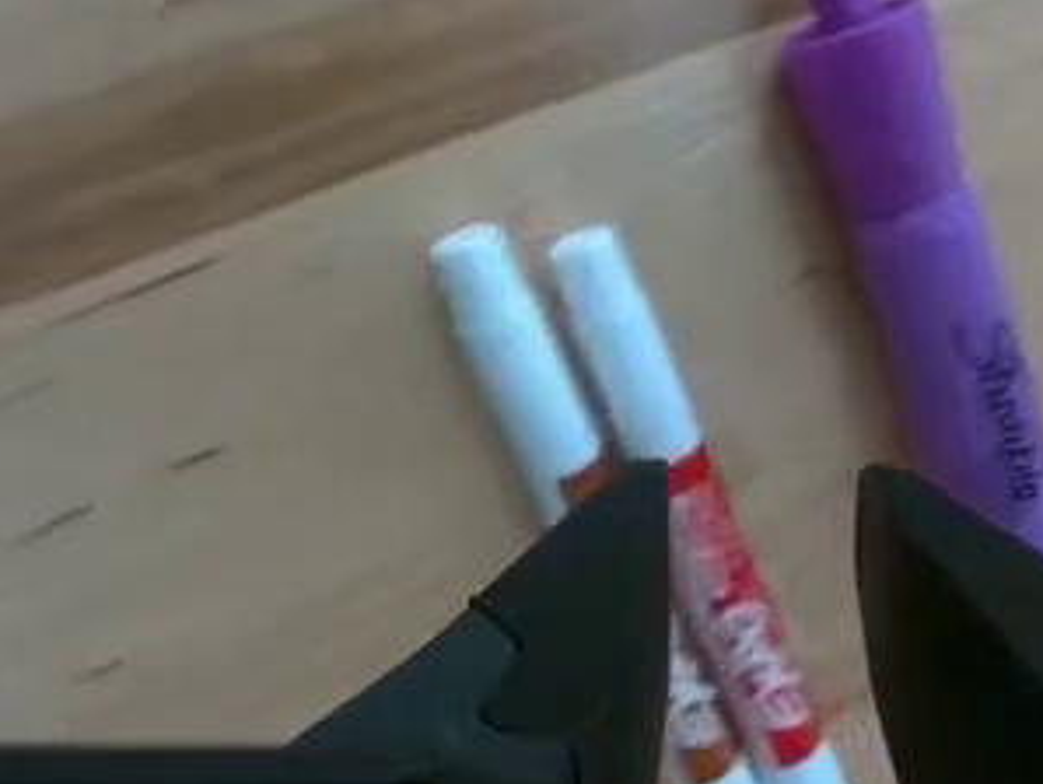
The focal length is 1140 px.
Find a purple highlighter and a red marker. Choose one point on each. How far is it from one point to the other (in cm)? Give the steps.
Purple highlighter: at (859, 54), depth ~ 13.7 cm
Red marker: at (726, 600), depth ~ 15.2 cm
Gap across the image ~ 7.1 cm
Depth gap = 15.2 - 13.7 = 1.5 cm
Straight-line distance = sqrt(gap across the image**2 + depth gap**2) = sqrt(7.1**2 + 1.5**2) = 7.3 cm
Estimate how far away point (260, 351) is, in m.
0.131
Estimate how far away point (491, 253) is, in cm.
13.5
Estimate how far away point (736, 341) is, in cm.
15.3
